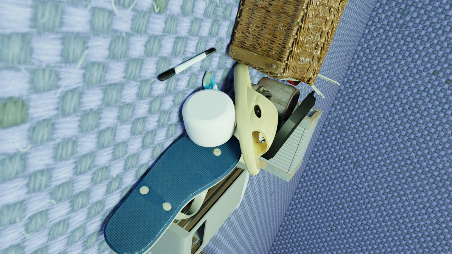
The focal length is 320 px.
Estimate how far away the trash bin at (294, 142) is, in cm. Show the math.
Edges: (261, 168), (321, 110)
Actual size parallel to the image plane ≈ 30.6 cm
Size in the image = √((321 − 261)² + (168 − 110)²) = 83 px
Depth = focal length × actual size ÷ size in the image = 320 × 30.6 ÷ 83 = 118.0 cm
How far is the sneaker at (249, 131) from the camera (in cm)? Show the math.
Edges: (249, 79), (255, 175)
Actual size parallel to the image plane ≈ 22.6 cm
Size in the image = √((255 − 249)² + (175 − 79)²) = 96 px
Depth = focal length × actual size ÷ size in the image = 320 × 22.6 ÷ 96 = 75.3 cm
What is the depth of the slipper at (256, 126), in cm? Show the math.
Edges: (244, 64), (253, 175)
Actual size parallel to the image plane ≈ 22.2 cm
Size in the image = √((253 − 244)² + (175 − 64)²) = 111 px
Depth = focal length × actual size ÷ size in the image = 320 × 22.2 ÷ 111 = 64.0 cm
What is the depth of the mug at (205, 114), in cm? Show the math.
Edges: (208, 89), (208, 147)
Actual size parallel to the image plane ≈ 10.7 cm
Size in the image = 147 − 89 = 58 px
Depth = focal length × actual size ÷ size in the image = 320 × 10.7 ÷ 58 = 59.0 cm
